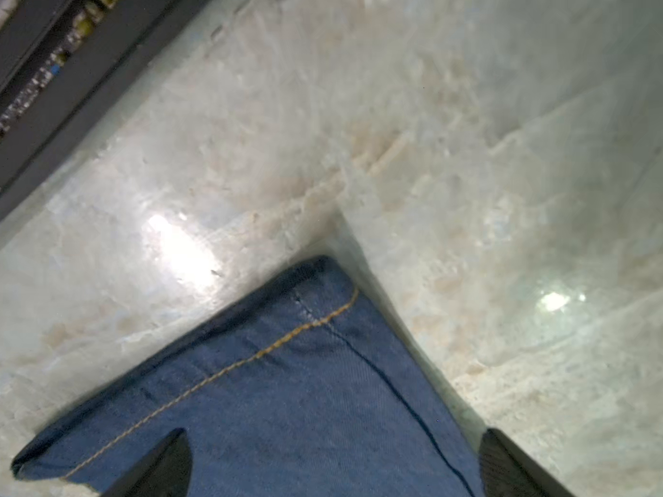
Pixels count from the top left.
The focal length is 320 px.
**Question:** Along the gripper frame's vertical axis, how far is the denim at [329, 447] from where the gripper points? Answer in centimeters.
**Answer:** down: 4.5 cm

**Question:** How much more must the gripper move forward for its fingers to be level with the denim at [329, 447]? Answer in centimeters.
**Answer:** 2.8 cm

